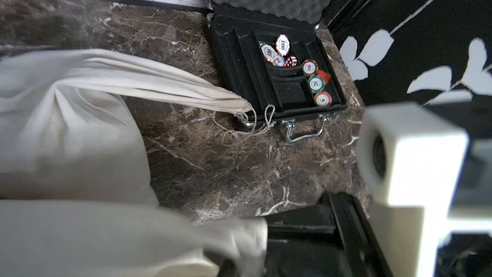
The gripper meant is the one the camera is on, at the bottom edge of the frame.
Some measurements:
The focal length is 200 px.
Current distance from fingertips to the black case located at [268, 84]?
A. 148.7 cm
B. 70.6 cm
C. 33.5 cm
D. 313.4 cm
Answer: C.
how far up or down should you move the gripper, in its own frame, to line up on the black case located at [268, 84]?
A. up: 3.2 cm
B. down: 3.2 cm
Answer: A.
